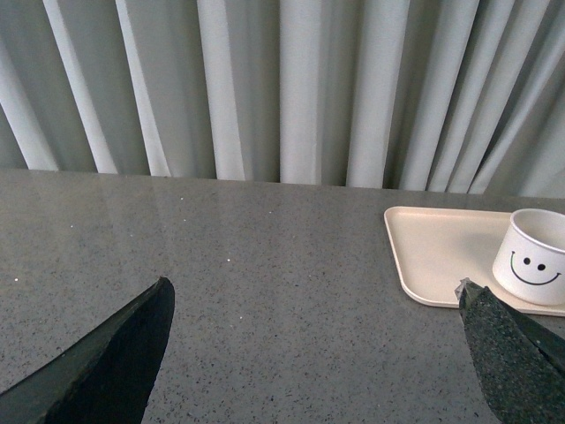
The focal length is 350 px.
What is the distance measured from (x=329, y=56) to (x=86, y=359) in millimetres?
594

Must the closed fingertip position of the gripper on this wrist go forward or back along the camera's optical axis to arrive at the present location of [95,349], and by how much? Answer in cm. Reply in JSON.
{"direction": "back", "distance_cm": 3.2}

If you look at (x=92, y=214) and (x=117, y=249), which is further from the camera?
(x=92, y=214)

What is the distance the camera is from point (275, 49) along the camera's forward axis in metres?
0.590

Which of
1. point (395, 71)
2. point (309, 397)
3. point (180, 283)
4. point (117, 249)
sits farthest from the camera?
point (395, 71)

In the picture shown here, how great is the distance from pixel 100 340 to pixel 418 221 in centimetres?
57.8

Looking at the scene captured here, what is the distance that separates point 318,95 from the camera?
1.948 ft

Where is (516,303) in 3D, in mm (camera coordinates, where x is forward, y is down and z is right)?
(421, 104, 283)

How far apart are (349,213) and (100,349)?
56.2cm

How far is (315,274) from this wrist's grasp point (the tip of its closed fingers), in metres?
0.371

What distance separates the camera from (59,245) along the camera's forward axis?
521mm

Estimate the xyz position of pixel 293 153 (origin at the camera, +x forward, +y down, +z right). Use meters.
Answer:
(0.666, -0.121, 0.022)

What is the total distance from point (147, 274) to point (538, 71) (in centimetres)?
64.9

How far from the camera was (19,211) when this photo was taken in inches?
23.90

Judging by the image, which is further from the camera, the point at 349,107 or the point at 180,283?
the point at 349,107

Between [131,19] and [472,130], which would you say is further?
[472,130]

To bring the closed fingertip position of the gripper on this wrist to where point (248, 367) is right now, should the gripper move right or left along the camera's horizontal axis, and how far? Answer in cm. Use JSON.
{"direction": "left", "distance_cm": 4.2}

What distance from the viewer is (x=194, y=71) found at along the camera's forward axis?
2.055ft

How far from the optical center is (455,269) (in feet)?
1.565

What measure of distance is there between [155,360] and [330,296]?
359 millimetres

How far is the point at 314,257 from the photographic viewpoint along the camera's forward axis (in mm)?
498

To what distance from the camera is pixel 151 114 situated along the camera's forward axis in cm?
62.5

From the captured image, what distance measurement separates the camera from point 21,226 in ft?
1.853

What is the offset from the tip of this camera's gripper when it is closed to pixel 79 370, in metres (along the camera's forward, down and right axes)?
(-0.037, 0.007, -0.046)

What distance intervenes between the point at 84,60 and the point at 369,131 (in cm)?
50.6

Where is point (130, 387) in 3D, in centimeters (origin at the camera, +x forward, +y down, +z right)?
(7.7, 3.8, -3.4)

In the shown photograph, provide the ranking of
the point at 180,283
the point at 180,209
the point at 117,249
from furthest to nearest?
the point at 180,209, the point at 117,249, the point at 180,283
